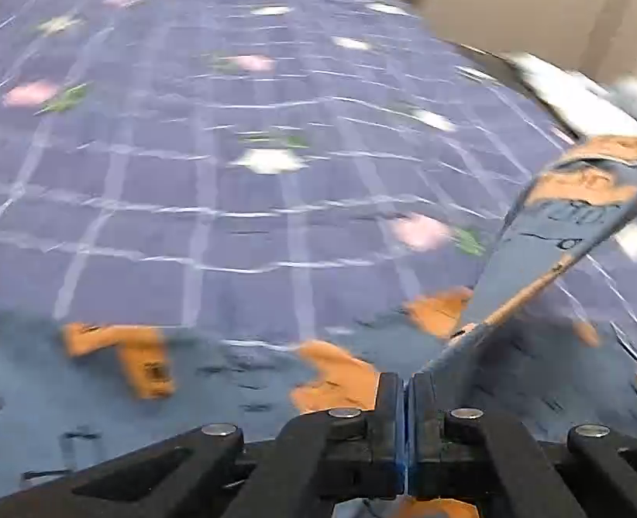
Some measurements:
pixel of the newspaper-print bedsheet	not found
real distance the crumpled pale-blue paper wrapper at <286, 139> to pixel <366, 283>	not in frame
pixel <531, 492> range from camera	71 millimeters
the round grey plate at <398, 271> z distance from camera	round grey plate not found
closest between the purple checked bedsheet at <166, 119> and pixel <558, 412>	pixel <558, 412>
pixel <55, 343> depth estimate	248 millimeters
